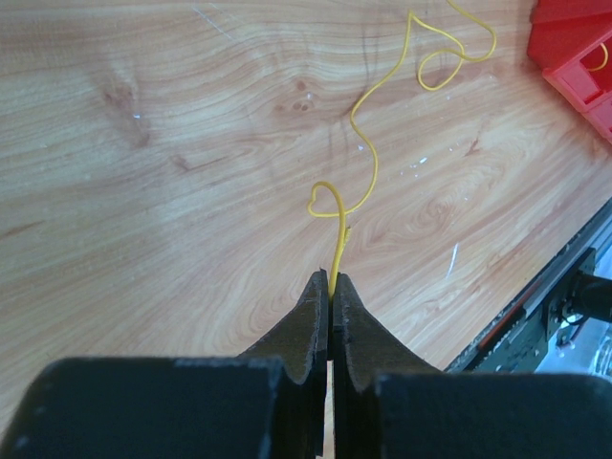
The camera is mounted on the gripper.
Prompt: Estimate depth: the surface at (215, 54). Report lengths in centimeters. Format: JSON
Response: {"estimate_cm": 18.8}

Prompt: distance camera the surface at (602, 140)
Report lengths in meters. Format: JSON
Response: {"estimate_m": 0.597}

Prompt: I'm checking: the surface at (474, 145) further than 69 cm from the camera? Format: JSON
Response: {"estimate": false}

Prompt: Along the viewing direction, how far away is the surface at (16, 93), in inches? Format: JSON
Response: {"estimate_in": 5.8}

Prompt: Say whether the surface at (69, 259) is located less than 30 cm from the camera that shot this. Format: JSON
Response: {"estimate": true}

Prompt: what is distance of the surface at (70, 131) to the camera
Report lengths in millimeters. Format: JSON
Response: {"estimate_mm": 158}

